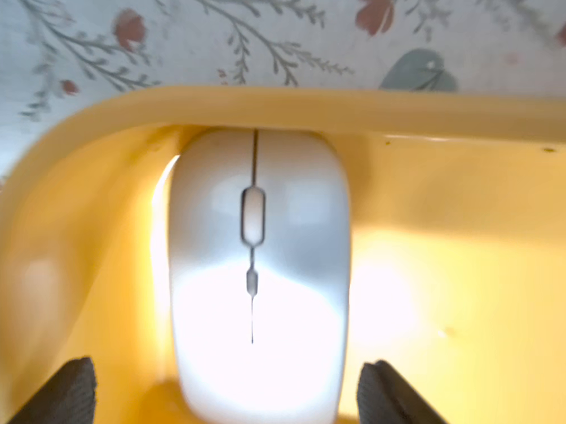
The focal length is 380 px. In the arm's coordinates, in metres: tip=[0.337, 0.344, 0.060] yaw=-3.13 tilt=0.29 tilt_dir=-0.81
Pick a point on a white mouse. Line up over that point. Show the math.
White mouse: pixel (259, 223)
Where the gripper would land: (246, 321)
Offset right in the image ≈ 0.003 m
Offset up in the image ≈ 0.029 m
Image right, in the arm's axes = (cos(yaw), sin(yaw)) = (cos(-3.13), sin(-3.13)) = (-1.000, -0.012)
Image up, in the arm's axes = (-sin(yaw), cos(yaw)) = (0.012, -1.000)
Move = offset right × image right + offset up × image up = 0.003 × (-1.000, -0.012) + 0.029 × (0.012, -1.000) = (-0.003, -0.029) m
New position = tip + move = (0.337, 0.344) + (-0.003, -0.029) = (0.334, 0.315) m
Distance to move = √((-0.003)² + (-0.029)²) = 0.029 m
Lined up already (within 0.02 m)? 0.029 ≥ 0.02, so no
